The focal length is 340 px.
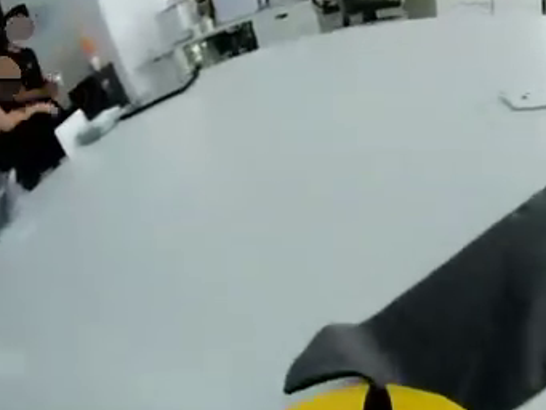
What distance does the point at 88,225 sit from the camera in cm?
47.9

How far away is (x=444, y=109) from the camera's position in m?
0.364

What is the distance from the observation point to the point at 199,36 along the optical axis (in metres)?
2.111

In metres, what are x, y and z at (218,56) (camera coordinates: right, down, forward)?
(-0.517, -1.216, 2.636)

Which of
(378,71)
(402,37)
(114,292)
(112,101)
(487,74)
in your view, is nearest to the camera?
(114,292)

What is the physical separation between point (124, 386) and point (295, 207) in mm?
224

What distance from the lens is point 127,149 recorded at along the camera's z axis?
663 mm

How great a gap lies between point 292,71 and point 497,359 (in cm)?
62.7

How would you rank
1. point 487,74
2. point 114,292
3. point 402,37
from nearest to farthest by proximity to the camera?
point 114,292 → point 487,74 → point 402,37

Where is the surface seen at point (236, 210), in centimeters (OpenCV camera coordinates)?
(-3.8, 0.5, 34.8)

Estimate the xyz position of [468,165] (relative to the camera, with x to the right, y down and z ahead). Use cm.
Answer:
(17.8, -4.1, 27.7)

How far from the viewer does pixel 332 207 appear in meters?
0.298

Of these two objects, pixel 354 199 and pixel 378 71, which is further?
pixel 378 71

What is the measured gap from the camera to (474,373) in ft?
0.486

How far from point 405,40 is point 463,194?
525mm

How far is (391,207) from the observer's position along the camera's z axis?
0.888ft

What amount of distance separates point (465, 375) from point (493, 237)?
0.359 ft

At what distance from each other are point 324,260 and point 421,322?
0.300ft

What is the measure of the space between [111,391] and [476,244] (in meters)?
0.320

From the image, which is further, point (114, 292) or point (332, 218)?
point (114, 292)

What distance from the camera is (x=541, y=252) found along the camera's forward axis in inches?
7.09

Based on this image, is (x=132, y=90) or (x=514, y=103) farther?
(x=132, y=90)

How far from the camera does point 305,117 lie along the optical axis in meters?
0.459
